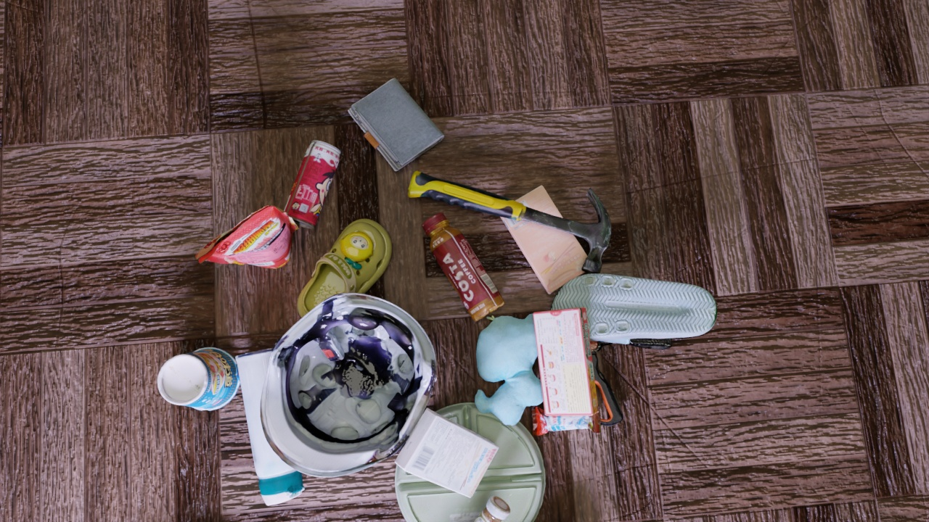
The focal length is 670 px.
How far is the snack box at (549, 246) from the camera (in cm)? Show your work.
Edge pixels: (519, 198), (571, 279)
True span: about 15.5 cm
Span in the image = sqrt((571 - 519)^2 + (279 - 198)^2) = 96 px
Distance = focal length * true span / span in the image = 670 * 15.5 / 96 = 108.2 cm
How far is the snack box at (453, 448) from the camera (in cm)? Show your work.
Edge pixels: (409, 436), (484, 475)
True span: about 11.9 cm
Span in the image = sqrt((484 - 409)^2 + (475 - 436)^2) = 85 px
Distance = focal length * true span / span in the image = 670 * 11.9 / 85 = 93.8 cm
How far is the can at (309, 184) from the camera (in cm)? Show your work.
Edge pixels: (328, 143), (297, 223)
True span: about 13.7 cm
Span in the image = sqrt((328 - 297)^2 + (223 - 143)^2) = 86 px
Distance = focal length * true span / span in the image = 670 * 13.7 / 86 = 106.7 cm
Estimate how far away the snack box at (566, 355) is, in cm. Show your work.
Edge pixels: (559, 309), (571, 415)
True span: about 15.8 cm
Span in the image = sqrt((571 - 559)^2 + (415 - 309)^2) = 107 px
Distance = focal length * true span / span in the image = 670 * 15.8 / 107 = 98.9 cm
